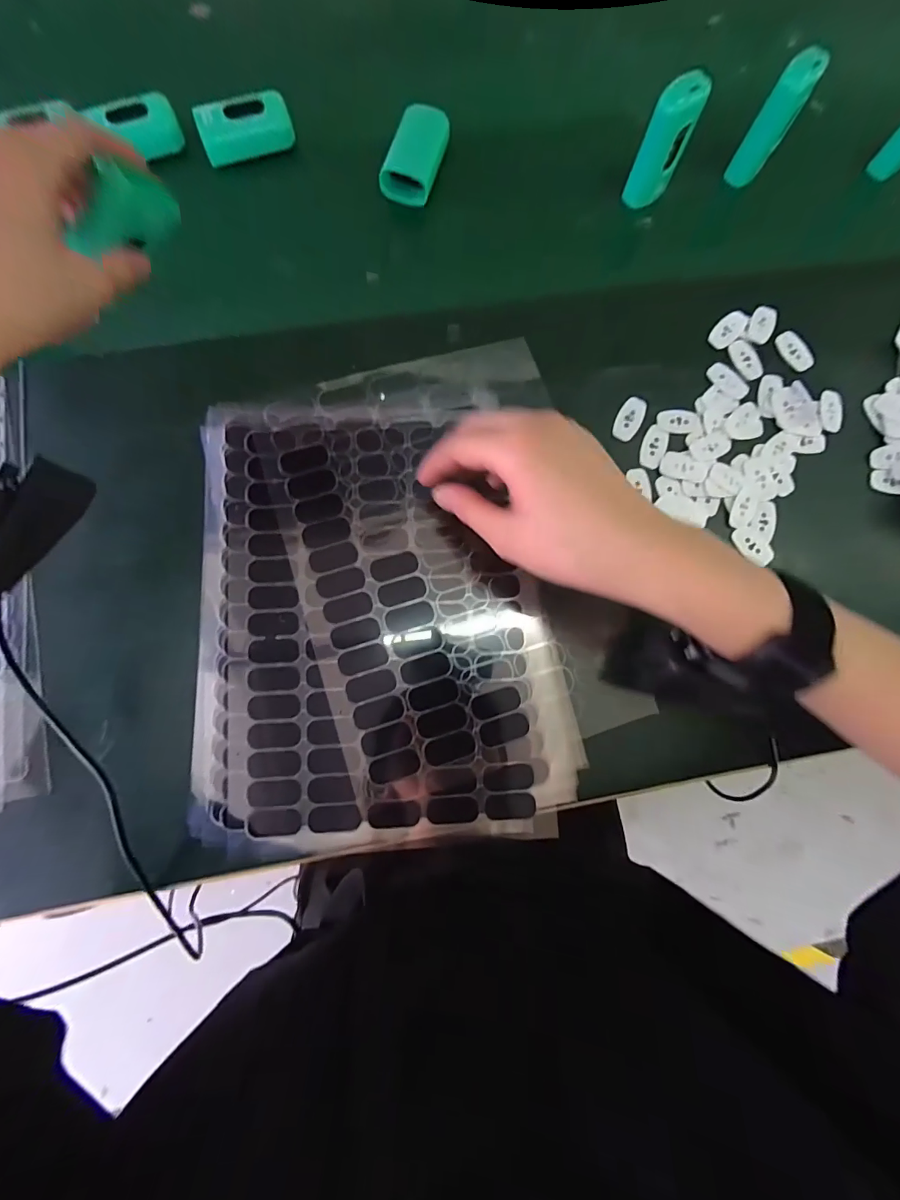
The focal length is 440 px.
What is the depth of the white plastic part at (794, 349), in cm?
32.3
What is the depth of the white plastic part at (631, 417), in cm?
31.0
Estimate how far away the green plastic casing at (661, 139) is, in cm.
31.9
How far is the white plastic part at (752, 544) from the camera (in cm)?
30.4
